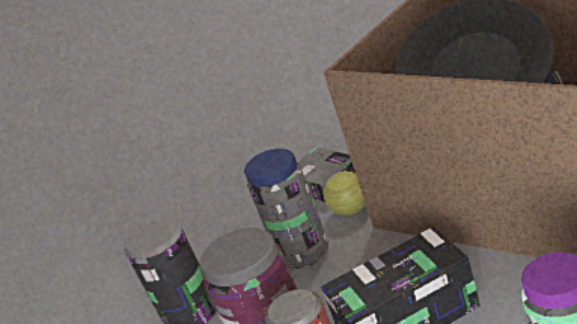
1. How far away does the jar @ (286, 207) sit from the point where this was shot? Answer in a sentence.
The depth is 38.4 inches.
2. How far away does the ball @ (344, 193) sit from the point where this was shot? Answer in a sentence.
The depth is 41.5 inches.
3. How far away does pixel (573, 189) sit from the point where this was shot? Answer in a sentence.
The depth is 32.3 inches.
